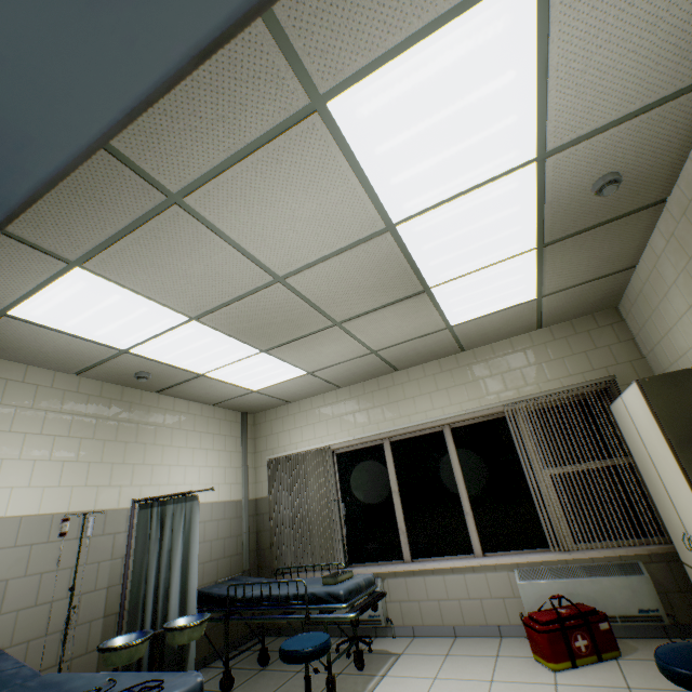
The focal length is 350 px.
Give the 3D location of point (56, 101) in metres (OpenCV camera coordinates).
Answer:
(-0.39, -0.33, 0.47)

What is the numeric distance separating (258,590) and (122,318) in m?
3.15

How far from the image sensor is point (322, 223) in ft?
7.81

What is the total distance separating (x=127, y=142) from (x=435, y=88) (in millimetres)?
1543

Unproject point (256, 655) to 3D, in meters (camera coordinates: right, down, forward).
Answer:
(-1.11, 3.86, 4.32)

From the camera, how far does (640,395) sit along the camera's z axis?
9.15ft

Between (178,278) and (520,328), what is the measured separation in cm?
400

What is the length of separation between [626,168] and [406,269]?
1606 mm

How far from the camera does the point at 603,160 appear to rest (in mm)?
2225

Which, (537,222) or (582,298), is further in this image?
(582,298)

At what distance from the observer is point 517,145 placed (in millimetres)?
2037

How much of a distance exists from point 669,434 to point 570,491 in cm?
176

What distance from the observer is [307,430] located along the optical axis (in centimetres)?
579

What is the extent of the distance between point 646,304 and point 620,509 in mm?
2235

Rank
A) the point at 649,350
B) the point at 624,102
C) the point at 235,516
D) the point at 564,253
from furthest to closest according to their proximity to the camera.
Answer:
the point at 235,516 > the point at 649,350 > the point at 564,253 > the point at 624,102

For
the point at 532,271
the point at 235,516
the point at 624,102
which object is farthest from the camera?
the point at 235,516

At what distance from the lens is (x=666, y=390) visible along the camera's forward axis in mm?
2705

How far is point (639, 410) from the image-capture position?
9.61 ft

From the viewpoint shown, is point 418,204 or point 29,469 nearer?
point 418,204

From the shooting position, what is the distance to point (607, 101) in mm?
1867

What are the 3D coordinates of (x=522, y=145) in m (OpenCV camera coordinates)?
(1.04, -1.18, 2.04)

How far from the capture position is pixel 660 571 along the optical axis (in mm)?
3418

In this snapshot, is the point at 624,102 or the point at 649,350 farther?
the point at 649,350
